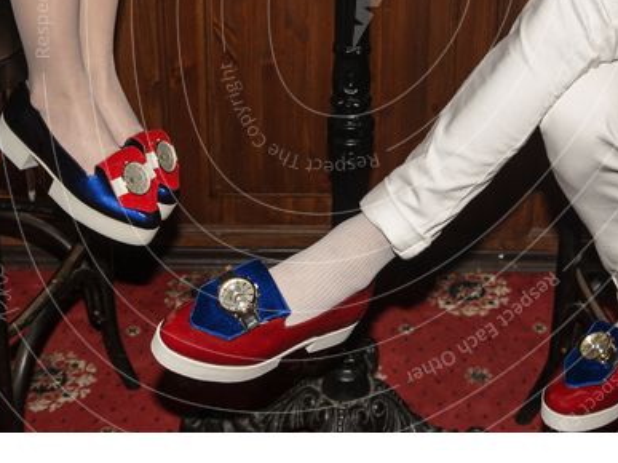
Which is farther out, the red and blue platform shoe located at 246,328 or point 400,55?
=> It would be point 400,55.
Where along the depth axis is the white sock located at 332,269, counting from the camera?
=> Roughly 2.30 m.
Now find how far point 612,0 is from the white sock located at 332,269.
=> About 0.46 m apart.
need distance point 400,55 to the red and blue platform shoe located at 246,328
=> I'd say 0.78 m.
